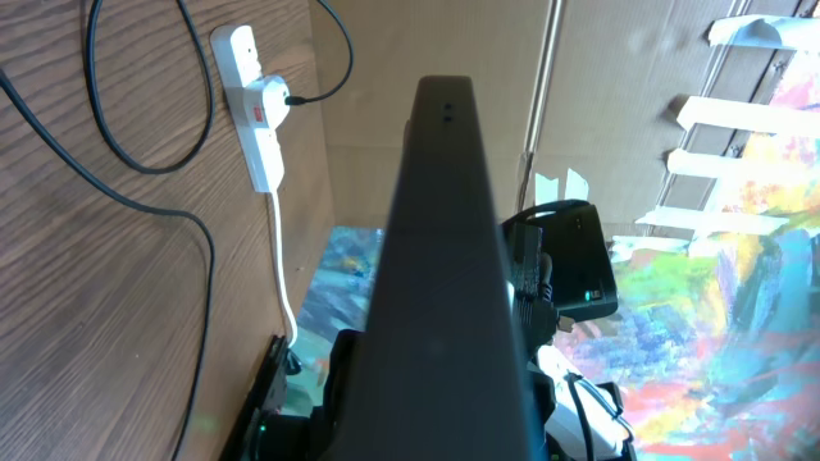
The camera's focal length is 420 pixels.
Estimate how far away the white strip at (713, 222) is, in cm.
97.5
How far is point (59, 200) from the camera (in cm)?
27.2
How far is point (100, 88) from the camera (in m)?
0.299
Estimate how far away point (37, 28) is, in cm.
25.2
